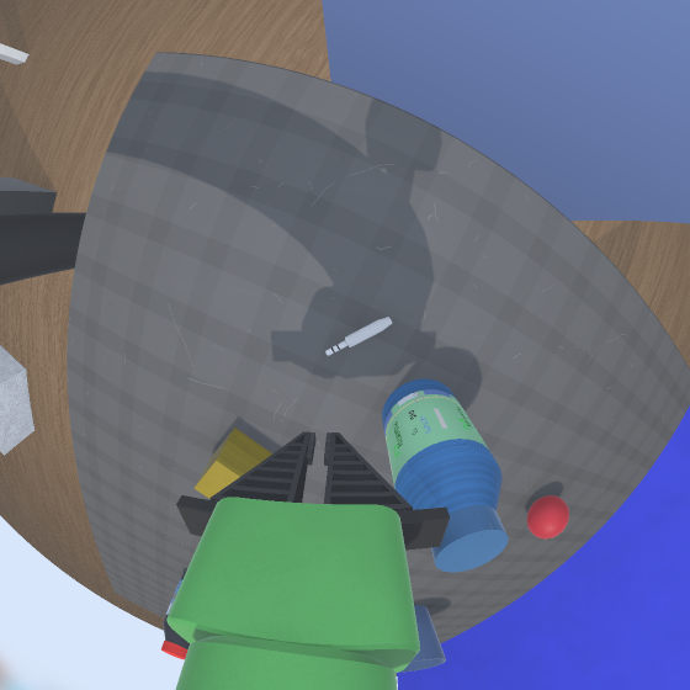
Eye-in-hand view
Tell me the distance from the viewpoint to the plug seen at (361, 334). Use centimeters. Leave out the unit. 17.0
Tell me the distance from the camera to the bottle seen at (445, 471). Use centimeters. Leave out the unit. 11.1
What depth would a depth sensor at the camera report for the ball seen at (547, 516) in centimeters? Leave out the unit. 19.5
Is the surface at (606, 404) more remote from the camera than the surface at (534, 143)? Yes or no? no
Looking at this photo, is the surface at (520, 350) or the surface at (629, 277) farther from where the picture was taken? surface at (629, 277)
